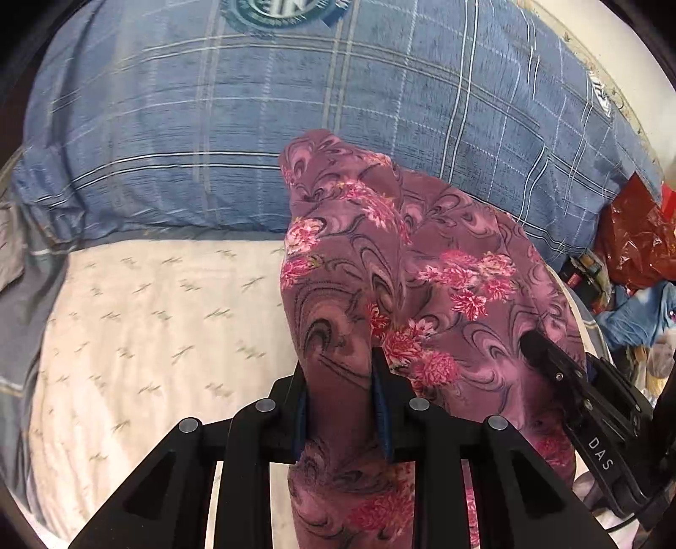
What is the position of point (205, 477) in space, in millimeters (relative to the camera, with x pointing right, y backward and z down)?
(-39, -53, 57)

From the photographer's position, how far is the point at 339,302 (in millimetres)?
100

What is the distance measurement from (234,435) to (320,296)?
5.9 cm

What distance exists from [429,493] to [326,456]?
5.8 centimetres

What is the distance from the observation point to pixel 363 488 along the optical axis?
0.09 m

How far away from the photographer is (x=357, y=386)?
91 millimetres

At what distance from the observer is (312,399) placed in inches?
3.65

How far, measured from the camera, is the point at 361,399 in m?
0.09

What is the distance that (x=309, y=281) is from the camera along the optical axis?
0.10 meters

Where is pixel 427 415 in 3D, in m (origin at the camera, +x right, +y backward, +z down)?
(0.027, -0.068, 0.039)

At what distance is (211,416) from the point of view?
0.18m

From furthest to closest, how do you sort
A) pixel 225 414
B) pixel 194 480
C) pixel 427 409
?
pixel 225 414 > pixel 427 409 > pixel 194 480

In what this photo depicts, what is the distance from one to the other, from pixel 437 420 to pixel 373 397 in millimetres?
30

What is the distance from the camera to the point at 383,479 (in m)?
0.09

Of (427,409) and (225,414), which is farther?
(225,414)

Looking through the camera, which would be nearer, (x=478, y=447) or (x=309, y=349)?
(x=478, y=447)

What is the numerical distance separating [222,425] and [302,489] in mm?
58
